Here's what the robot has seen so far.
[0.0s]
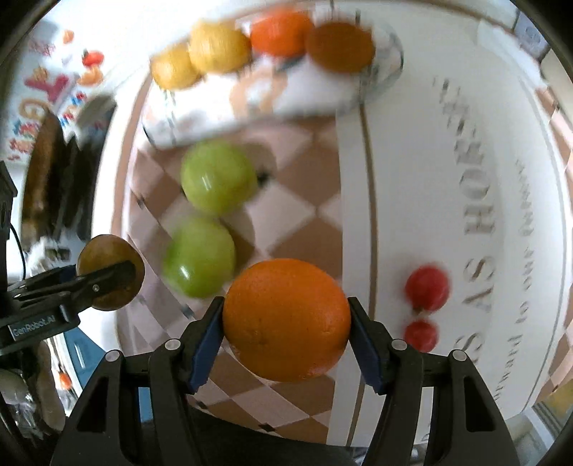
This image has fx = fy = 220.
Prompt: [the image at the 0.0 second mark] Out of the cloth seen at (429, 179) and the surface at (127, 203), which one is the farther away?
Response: The surface at (127, 203)

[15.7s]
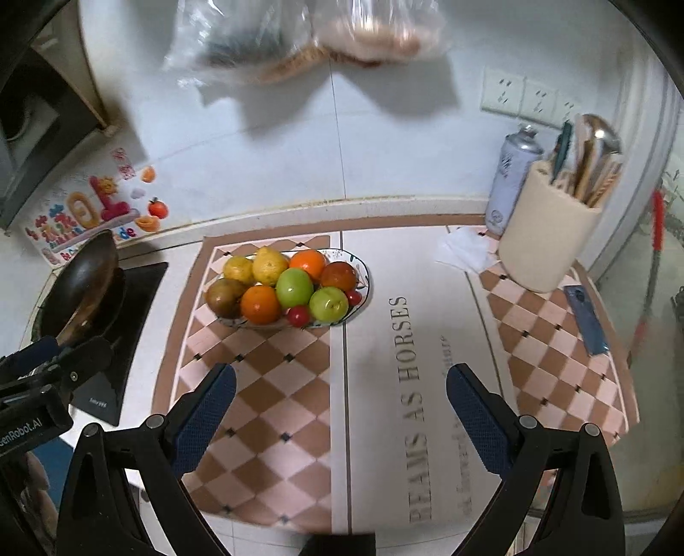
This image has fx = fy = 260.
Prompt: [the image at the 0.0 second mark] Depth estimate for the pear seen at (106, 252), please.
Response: Approximately 12.6 cm

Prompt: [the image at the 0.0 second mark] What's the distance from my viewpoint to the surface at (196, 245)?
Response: Approximately 13.9 cm

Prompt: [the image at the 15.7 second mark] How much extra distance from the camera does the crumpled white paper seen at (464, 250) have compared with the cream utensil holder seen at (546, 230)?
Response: Approximately 14.0 cm

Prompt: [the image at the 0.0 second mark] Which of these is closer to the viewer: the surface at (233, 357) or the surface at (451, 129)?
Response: The surface at (451, 129)

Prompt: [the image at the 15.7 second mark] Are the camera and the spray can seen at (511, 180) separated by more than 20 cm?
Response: Yes

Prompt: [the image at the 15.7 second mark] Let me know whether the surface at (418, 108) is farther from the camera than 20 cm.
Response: Yes

